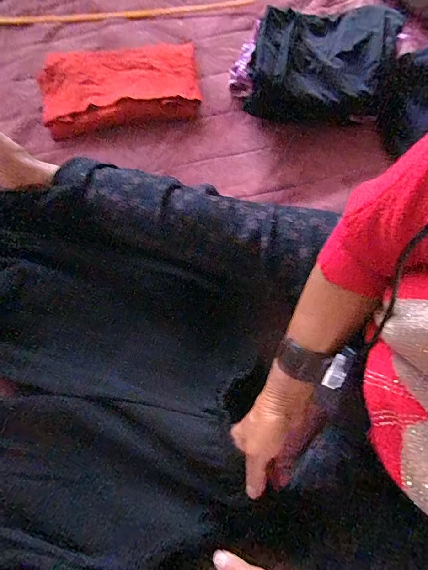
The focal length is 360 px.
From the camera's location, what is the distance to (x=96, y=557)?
46.0cm

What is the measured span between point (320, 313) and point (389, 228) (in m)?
0.123

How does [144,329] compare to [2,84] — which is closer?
[144,329]

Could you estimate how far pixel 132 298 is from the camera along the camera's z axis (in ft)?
1.864

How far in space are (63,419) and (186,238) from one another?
0.327 m

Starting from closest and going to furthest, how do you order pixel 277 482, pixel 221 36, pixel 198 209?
pixel 277 482 < pixel 198 209 < pixel 221 36

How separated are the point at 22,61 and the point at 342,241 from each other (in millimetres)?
869

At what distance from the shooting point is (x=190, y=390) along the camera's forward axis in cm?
50.8

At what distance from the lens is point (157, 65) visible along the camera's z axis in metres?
0.739

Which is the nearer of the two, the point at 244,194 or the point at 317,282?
the point at 317,282

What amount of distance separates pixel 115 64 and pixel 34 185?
0.333 metres

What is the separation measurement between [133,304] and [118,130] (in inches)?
14.46

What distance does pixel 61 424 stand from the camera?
0.532m

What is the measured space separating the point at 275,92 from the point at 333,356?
518 millimetres

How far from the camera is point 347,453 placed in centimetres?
44.9

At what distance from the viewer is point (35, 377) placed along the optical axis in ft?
1.824

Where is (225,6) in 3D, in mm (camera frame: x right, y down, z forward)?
(25, -629, 808)

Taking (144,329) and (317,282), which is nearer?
(317,282)

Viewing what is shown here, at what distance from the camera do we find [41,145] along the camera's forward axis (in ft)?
2.349

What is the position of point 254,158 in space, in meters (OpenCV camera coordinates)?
(0.078, -0.247, 0.701)

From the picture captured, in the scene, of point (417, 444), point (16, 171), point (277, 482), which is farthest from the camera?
point (16, 171)

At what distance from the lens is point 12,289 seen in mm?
612

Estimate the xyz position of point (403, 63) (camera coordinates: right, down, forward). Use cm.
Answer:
(34.8, -40.7, 65.8)
